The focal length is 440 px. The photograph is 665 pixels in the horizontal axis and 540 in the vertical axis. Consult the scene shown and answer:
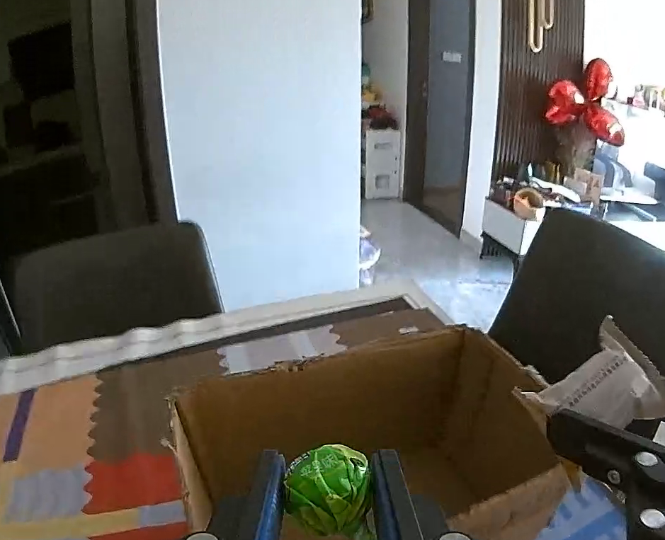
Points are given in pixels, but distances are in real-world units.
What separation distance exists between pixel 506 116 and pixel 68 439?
256.5 centimetres

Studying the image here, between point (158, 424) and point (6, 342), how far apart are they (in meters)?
1.416

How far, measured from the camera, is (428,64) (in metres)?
3.225

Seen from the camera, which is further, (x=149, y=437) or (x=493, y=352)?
(x=149, y=437)

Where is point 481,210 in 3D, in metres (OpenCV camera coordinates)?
(0.924, -0.397, 2.616)

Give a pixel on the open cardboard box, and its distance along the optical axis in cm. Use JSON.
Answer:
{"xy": [403, 408], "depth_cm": 34.3}

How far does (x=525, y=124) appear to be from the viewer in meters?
2.345

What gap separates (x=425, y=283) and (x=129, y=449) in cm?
208.7

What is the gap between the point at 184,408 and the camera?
26.5 cm

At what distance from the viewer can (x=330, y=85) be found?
1277 millimetres

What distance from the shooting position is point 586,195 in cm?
234.1

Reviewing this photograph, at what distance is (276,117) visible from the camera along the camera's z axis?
49.96 inches

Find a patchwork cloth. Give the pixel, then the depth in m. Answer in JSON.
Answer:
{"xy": [0, 508], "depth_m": 0.303}

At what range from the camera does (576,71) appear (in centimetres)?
224.4

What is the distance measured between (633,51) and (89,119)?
3276mm

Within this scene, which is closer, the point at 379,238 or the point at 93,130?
the point at 93,130

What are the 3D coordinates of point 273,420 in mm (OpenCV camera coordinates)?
(-42, 107, 297)

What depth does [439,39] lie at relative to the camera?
3070 millimetres

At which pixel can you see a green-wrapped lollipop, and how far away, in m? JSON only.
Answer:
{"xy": [328, 489], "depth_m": 0.095}

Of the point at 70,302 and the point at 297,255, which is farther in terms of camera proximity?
the point at 297,255
